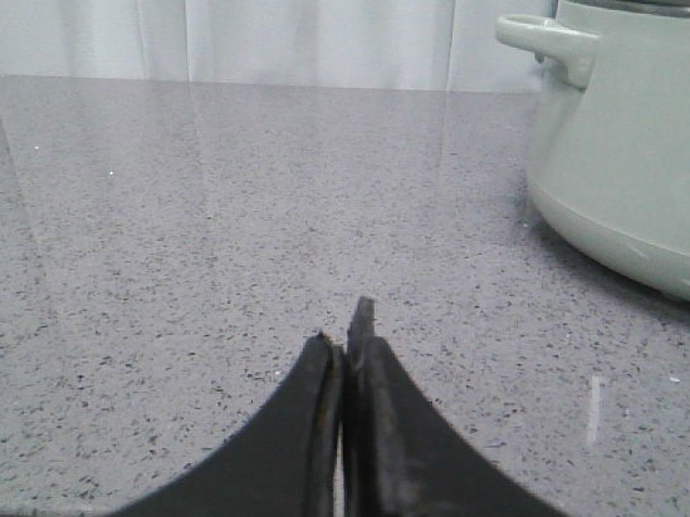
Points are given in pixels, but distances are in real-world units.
The spot at column 588, row 102 and the spot at column 500, row 241: distance? Tell me briefly.
Answer:
I'd say 9.9 cm.
For this photo, is the spot at column 464, row 210 or the spot at column 92, row 279 closer to the camera? Tell me briefly.
Answer:
Looks like the spot at column 92, row 279.
nearer the camera? the spot at column 607, row 392 or the spot at column 500, row 241
Tell me briefly.
Answer:
The spot at column 607, row 392 is closest.
How far from the camera would you say the spot at column 559, row 64 is? Tell me briefly.
Answer:
Somewhere near 30.7 cm.
